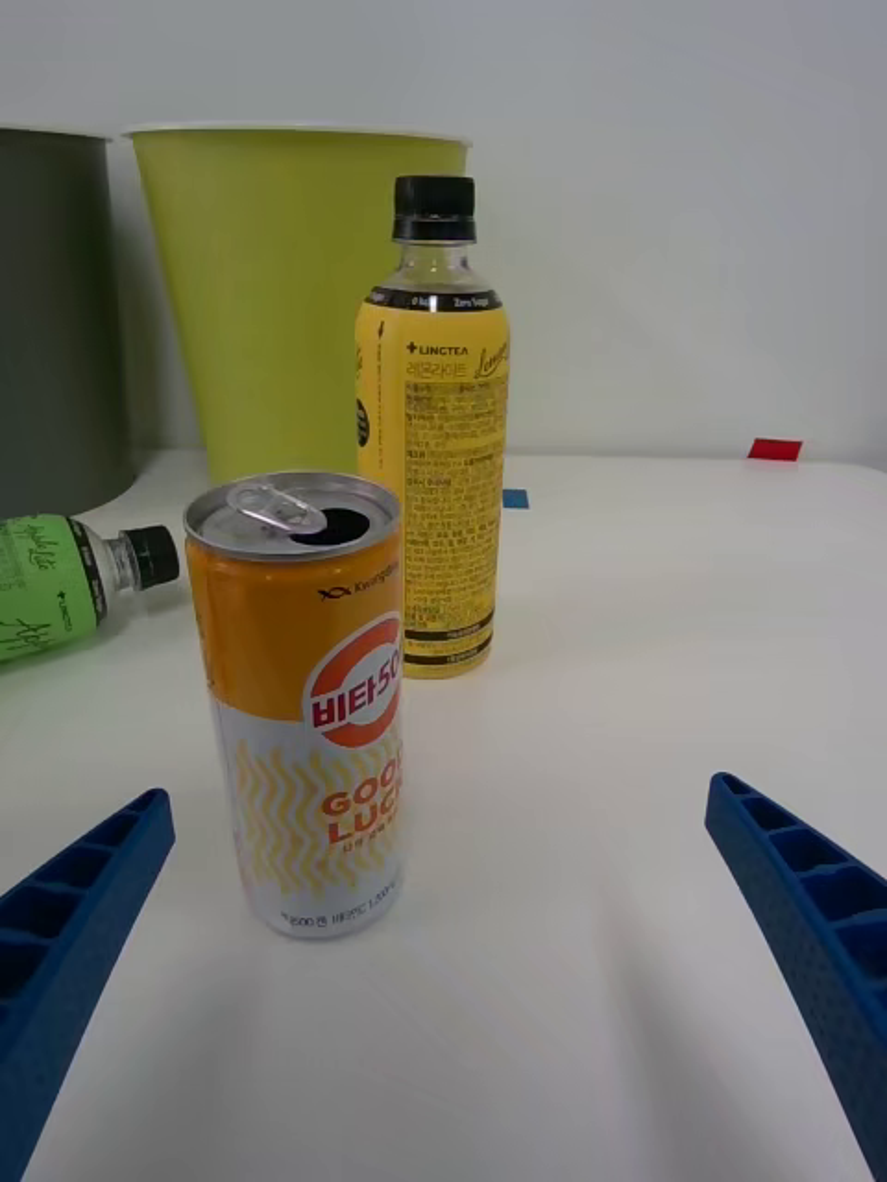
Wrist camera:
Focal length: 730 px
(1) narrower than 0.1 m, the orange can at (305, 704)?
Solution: yes
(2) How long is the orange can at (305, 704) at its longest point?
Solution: 0.140 m
